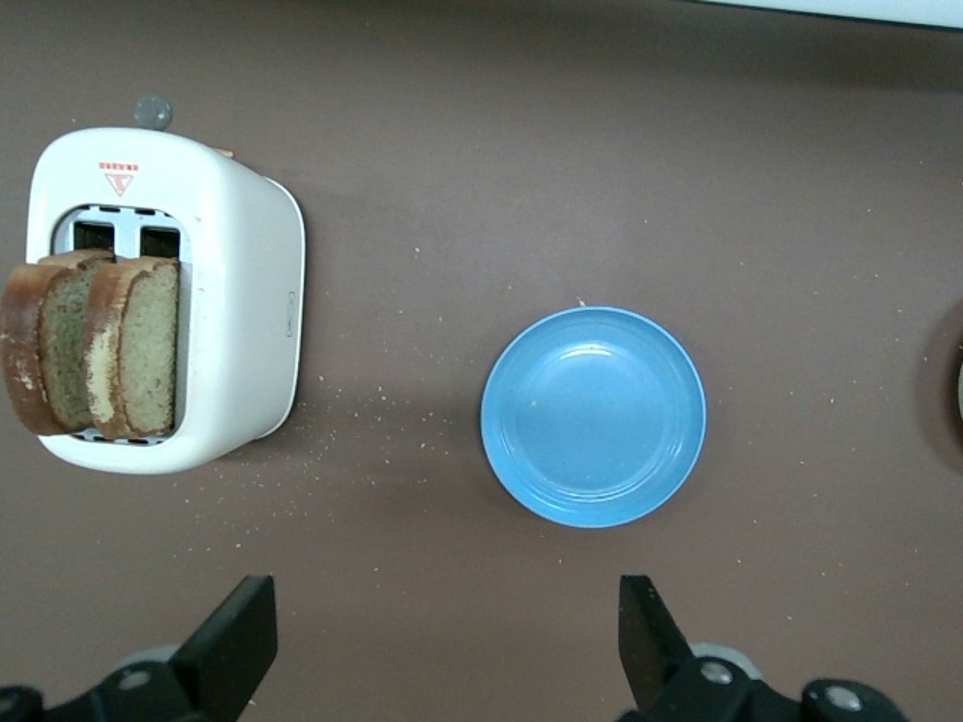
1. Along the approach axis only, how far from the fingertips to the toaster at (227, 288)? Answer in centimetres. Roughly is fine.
22 cm along the approach axis.
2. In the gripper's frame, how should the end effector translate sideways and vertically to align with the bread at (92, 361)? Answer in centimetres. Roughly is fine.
Move 20 cm to the left and 5 cm up.
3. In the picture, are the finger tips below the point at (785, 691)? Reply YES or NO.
NO.
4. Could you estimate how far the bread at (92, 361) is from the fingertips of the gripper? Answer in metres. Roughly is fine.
Close to 0.25 m.
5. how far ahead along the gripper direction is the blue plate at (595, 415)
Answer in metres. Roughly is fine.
Roughly 0.37 m.
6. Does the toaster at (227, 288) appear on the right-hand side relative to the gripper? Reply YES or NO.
NO
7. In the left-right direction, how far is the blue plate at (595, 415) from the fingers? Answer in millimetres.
Roughly 108 mm to the right.
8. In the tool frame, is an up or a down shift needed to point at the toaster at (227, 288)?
Go up.
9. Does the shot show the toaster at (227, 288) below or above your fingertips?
The toaster at (227, 288) appears above the fingertips in the shot.
